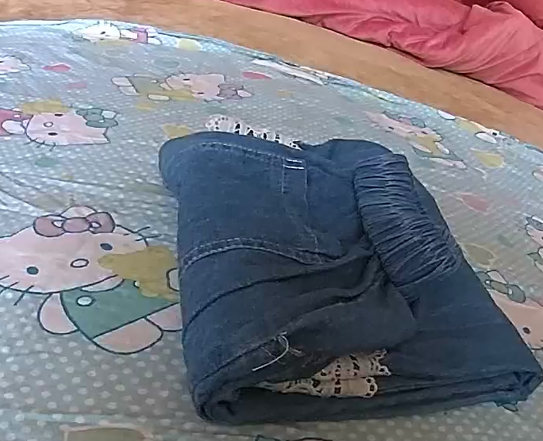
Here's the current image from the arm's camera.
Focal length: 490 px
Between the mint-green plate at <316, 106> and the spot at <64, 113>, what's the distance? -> mint-green plate not visible
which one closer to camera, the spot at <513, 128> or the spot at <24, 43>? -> the spot at <24, 43>
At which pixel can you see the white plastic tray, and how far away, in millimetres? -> not visible
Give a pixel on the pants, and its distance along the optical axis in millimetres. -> <335, 280>, 206 millimeters
